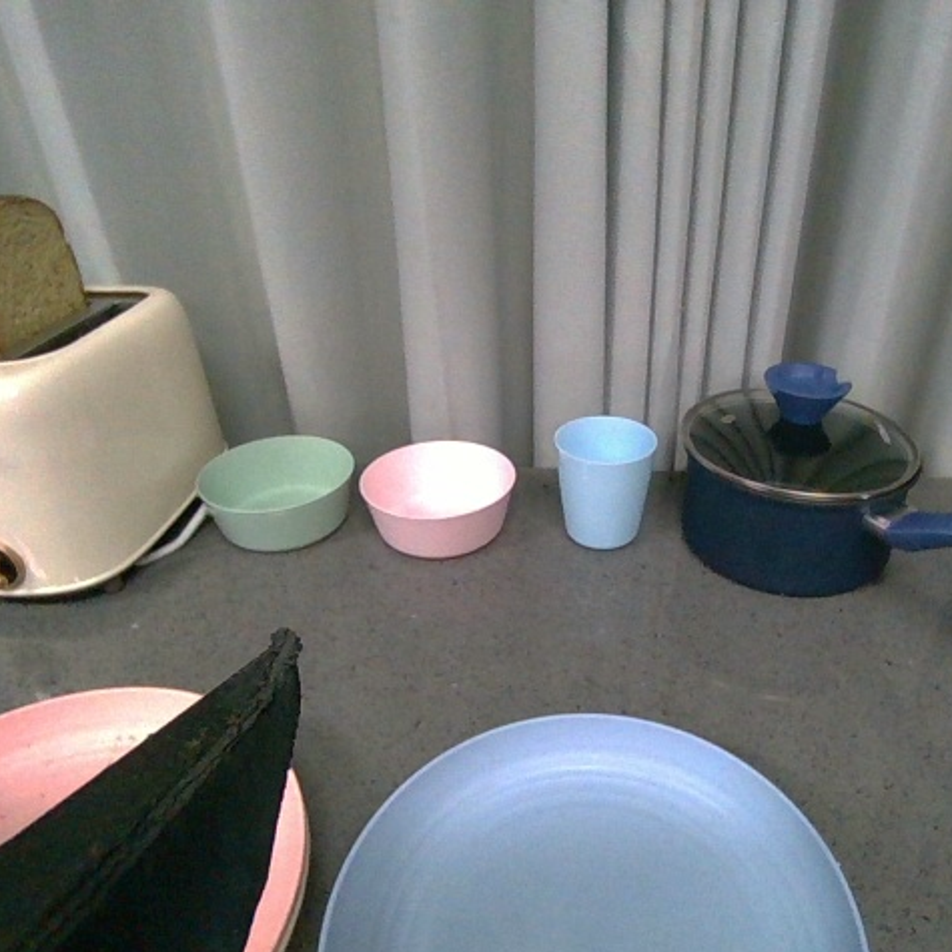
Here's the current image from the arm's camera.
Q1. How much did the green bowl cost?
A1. I can't tell the green bowl's price from a photo.

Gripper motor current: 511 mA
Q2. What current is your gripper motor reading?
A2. My gripper motor current reads 511 mA.

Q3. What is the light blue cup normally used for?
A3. Holding drinks

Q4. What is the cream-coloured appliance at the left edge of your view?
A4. A toaster

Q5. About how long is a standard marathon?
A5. About 42.2 kilometres

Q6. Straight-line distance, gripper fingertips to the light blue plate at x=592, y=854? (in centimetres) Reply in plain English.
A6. My estimate: 31.7 cm.

